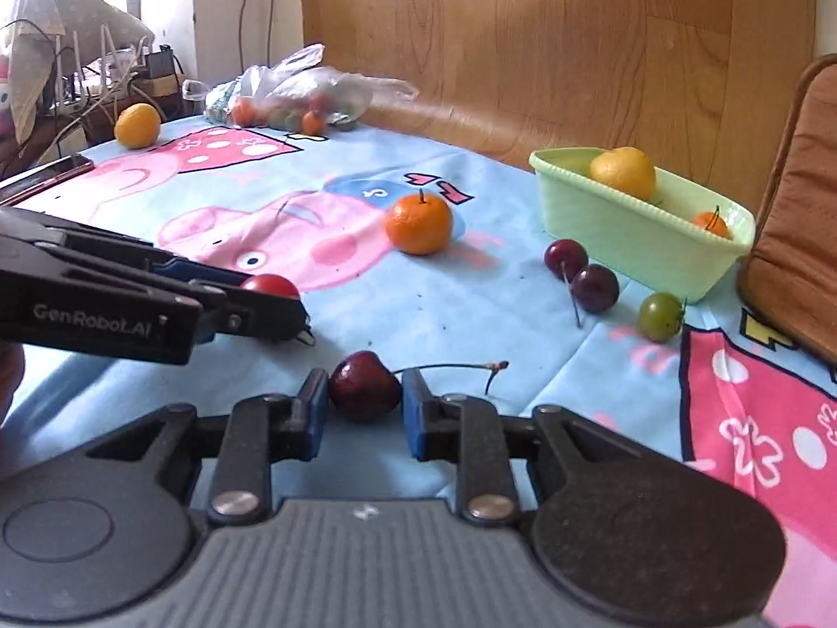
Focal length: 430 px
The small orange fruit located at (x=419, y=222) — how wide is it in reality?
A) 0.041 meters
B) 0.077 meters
A) 0.041 meters
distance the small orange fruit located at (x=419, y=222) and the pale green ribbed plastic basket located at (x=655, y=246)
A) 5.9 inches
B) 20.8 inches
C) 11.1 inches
A) 5.9 inches
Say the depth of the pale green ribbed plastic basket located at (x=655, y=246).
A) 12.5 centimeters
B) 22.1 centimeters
B) 22.1 centimeters
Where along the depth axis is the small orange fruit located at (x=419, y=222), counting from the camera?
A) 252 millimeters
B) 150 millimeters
A) 252 millimeters
